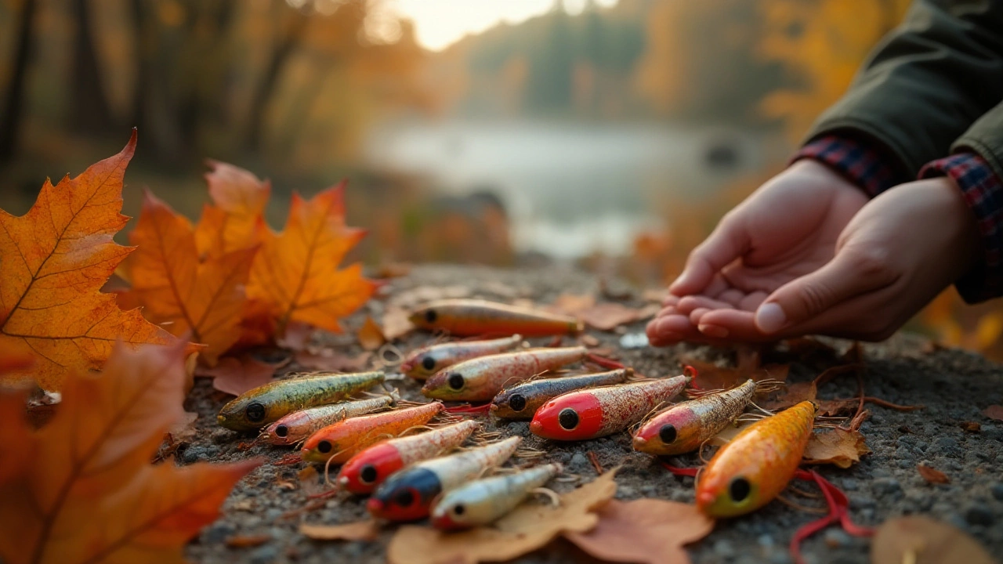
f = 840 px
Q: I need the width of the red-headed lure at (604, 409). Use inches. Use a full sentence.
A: Width-wise, the red-headed lure at (604, 409) comes in at 0.7in.
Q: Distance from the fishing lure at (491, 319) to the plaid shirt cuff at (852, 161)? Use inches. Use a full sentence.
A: From the plaid shirt cuff at (852, 161) to the fishing lure at (491, 319) it is 8.7in.
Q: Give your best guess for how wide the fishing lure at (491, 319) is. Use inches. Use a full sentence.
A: From the image, the width of the fishing lure at (491, 319) is estimated at 0.7in.
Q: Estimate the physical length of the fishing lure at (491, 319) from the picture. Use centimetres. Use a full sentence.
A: In real life, the fishing lure at (491, 319) is about 9.5cm long.
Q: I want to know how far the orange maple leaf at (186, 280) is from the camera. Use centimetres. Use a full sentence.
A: From where the picture was taken, the orange maple leaf at (186, 280) is about 39.0cm away.
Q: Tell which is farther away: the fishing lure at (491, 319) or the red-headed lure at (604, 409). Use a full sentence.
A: Looking at the fishing lure at (491, 319) and the red-headed lure at (604, 409), the one further back is the fishing lure.
